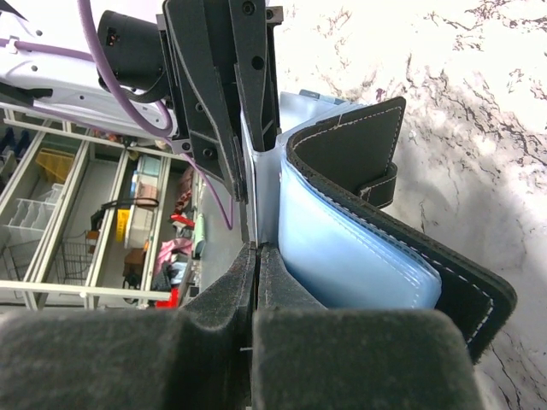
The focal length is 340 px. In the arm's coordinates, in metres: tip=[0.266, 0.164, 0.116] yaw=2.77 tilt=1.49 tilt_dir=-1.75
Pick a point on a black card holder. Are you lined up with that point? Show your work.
Black card holder: pixel (343, 154)
Going straight down, the gripper lands at: (442, 276)
Error right in the image: about 0.029 m, ignoring height (the point only appears left of the landing spot because of the viewpoint)
Error up in the image: about 0.040 m
Image right, in the arm's axes = (cos(yaw), sin(yaw)) = (cos(2.77), sin(2.77)) = (-0.932, 0.363)
Image up, in the arm's axes = (-sin(yaw), cos(yaw)) = (-0.363, -0.932)
Move = error right * image right + error up * image up = 0.029 * (-0.932, 0.363) + 0.040 * (-0.363, -0.932) = (-0.042, -0.027) m
Goal = tip + move = (0.266, 0.164) + (-0.042, -0.027) = (0.224, 0.137) m
Distance to move = sqrt((-0.042)^2 + (-0.027)^2) = 0.050 m
Lined up (within 0.02 m)? 0.050 >= 0.02, so no
